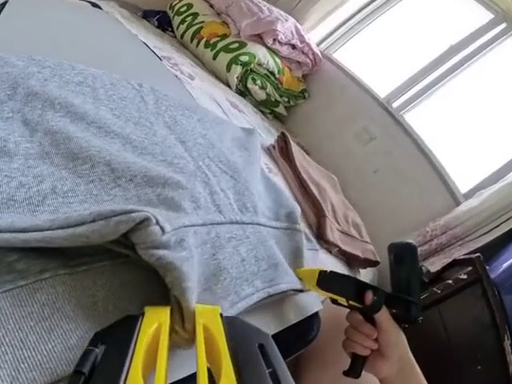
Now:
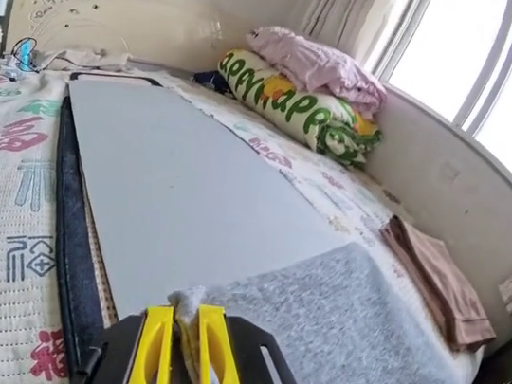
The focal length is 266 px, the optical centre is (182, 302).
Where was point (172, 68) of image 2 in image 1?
[123, 1]
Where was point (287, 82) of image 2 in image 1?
[226, 27]
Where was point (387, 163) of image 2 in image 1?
[306, 119]
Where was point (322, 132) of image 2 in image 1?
[245, 74]
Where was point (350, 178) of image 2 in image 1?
[259, 116]
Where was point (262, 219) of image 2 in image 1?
[124, 77]
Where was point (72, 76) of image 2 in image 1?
out of view
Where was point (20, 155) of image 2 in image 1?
out of view
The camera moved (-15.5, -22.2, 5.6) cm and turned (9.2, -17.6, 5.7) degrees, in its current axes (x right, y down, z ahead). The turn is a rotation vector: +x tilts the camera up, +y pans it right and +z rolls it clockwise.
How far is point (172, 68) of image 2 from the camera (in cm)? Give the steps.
Same point in image 1: (123, 1)
Lens distortion: too large to triangulate
Depth by eye ≈ 159.1 cm
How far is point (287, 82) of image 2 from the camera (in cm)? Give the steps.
Same point in image 1: (226, 27)
Lens distortion: too large to triangulate
Depth by eye ≈ 114.5 cm
